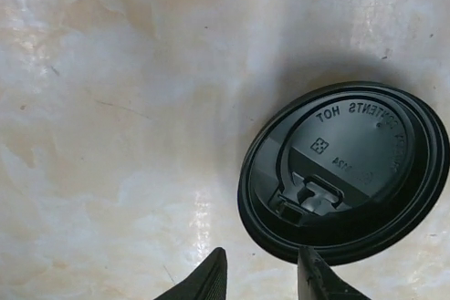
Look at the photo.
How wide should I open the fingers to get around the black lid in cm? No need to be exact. 9
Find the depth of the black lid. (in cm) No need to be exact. 18
